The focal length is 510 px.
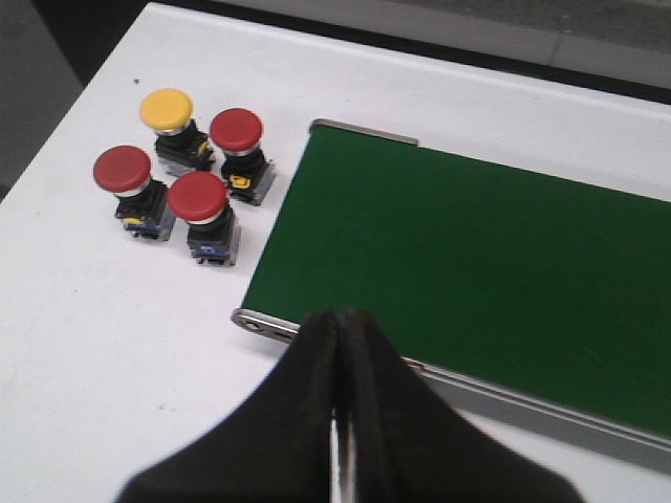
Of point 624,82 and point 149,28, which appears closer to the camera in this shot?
point 624,82

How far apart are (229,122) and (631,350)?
0.291 meters

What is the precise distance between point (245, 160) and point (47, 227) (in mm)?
172

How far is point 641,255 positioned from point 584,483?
144mm

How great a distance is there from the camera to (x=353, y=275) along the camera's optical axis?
0.313 m

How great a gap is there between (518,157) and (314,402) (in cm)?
40.2

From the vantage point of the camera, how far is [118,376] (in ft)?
1.148

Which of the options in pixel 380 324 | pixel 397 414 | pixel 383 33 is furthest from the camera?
pixel 383 33

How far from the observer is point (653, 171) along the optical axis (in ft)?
1.413

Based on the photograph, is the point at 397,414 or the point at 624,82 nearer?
the point at 397,414

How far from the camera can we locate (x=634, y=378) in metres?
0.280

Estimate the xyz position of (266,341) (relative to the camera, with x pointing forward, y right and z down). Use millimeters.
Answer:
(362, -49, 79)

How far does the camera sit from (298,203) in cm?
33.9

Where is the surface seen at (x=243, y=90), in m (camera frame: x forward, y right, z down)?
(0.484, -0.087, -0.129)

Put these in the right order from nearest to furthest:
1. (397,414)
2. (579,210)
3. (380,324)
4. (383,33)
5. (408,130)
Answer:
(397,414) → (380,324) → (579,210) → (408,130) → (383,33)

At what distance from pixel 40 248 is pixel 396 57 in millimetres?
356

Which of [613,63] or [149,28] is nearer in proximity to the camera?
[613,63]

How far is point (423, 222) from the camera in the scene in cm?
33.1

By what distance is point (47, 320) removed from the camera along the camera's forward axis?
0.370m

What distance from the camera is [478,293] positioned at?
0.306 meters

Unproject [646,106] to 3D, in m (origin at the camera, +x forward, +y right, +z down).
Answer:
(0.467, 0.279, -0.110)

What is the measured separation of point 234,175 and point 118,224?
0.341ft

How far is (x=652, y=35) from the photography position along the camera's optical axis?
42.3 cm
